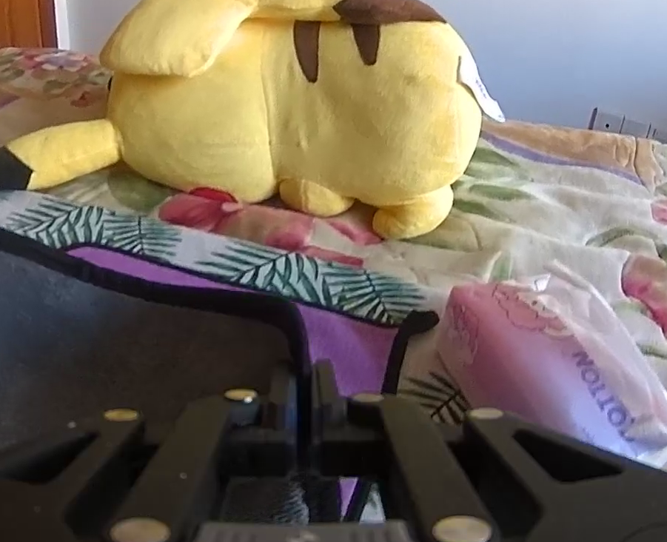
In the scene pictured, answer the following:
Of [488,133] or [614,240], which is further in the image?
[488,133]

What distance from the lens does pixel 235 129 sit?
0.477 m

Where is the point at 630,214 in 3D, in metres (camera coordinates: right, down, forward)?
(0.343, -0.061, 0.565)

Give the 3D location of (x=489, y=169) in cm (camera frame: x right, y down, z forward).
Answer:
(18.1, -11.5, 61.0)

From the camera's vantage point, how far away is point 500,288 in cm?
32.6

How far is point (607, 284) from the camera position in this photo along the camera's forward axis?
463 millimetres

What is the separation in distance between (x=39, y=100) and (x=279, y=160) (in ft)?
1.375

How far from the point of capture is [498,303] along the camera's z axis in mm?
312

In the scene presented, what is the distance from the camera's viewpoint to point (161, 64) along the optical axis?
44.0 cm

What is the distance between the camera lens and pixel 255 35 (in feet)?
1.551

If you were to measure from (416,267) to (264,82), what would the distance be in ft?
0.700

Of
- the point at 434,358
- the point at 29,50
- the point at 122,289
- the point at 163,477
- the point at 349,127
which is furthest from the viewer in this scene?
the point at 29,50

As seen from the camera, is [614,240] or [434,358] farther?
[614,240]

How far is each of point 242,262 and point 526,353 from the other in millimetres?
225

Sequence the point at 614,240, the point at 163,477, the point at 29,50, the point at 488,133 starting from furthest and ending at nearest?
the point at 29,50, the point at 488,133, the point at 614,240, the point at 163,477

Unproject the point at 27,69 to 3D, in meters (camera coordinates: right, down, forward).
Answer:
(-0.480, -0.314, 0.724)

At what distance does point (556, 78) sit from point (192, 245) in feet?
3.984

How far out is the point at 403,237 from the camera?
506mm

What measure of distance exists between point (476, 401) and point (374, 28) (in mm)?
328

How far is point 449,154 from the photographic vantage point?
46.1 cm

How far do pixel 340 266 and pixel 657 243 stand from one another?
0.364 metres

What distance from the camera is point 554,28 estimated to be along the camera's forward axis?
122.3 centimetres

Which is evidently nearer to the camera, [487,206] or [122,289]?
[122,289]
